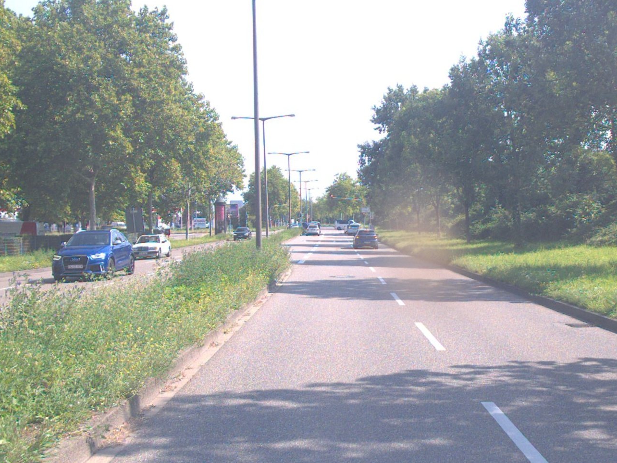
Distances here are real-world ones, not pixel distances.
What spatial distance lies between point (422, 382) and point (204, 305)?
15.2ft

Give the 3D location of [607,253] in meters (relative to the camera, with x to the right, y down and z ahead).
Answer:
(10.34, 0.71, 26.57)

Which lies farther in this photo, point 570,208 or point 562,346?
point 570,208

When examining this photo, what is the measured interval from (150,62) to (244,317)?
34487 millimetres

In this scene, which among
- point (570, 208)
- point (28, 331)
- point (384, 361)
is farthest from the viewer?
point (570, 208)

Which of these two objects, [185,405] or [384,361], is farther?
[384,361]

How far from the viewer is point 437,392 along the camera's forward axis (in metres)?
7.29

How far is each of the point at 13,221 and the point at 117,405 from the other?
5876 cm

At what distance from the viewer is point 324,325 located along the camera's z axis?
39.6ft

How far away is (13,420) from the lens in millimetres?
4999

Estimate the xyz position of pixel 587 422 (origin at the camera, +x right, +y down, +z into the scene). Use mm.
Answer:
(2205, 1436, 6067)

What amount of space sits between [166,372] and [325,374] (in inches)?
68.7

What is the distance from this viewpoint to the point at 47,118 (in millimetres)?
48454

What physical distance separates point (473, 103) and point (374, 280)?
56.3ft

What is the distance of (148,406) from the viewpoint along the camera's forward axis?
262 inches

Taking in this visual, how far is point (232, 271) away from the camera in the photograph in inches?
633

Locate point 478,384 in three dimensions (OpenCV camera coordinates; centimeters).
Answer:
(170, 145, 770)

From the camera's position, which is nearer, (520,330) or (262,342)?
(262,342)

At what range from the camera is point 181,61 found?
153ft

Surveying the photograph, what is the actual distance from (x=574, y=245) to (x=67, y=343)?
29.0 meters

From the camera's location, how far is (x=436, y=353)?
957 centimetres

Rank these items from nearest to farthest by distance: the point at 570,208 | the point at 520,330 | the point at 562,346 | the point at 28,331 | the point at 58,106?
1. the point at 28,331
2. the point at 562,346
3. the point at 520,330
4. the point at 570,208
5. the point at 58,106

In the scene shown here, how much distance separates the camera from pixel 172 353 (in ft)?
24.9
